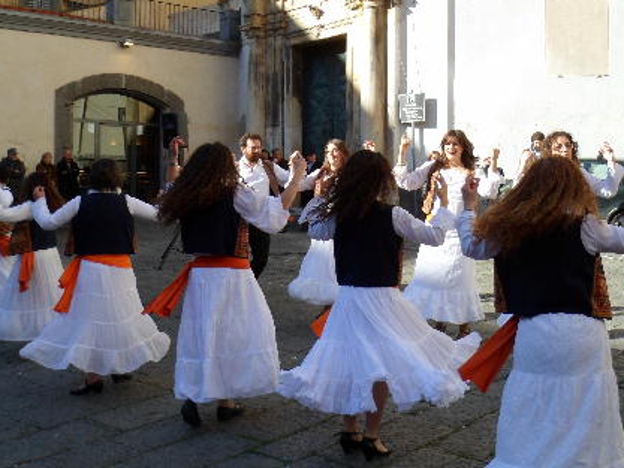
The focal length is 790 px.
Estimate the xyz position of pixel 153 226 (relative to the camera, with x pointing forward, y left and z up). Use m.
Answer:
(18.91, 3.73, 0.19)

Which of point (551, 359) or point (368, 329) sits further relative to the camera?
point (368, 329)

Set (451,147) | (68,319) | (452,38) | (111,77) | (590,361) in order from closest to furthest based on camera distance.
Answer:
(590,361), (68,319), (451,147), (452,38), (111,77)

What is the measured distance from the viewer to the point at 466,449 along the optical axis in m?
4.30

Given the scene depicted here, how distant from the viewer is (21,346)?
732 centimetres

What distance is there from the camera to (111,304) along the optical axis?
5.68m

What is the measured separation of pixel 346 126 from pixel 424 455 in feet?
51.3

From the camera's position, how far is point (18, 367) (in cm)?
658

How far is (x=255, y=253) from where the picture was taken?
6.18 meters

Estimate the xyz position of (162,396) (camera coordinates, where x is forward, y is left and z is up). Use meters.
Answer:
(5.56, 1.02, -1.12)

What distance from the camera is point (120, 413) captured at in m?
5.23

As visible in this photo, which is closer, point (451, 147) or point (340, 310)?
point (340, 310)

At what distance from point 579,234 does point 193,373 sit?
8.26 ft

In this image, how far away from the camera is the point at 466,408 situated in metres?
4.96

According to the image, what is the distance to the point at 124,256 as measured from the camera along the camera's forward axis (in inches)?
231

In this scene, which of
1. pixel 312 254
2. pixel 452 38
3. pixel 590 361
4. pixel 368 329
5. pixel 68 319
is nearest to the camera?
pixel 590 361

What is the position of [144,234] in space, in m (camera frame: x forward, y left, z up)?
(17.41, 3.62, 0.01)

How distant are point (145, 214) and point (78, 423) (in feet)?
4.87

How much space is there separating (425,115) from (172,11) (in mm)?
9140

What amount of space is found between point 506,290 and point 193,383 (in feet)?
6.94

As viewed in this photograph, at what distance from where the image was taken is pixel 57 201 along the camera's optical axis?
6842 mm

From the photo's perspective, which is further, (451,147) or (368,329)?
(451,147)

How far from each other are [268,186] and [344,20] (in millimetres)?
11219
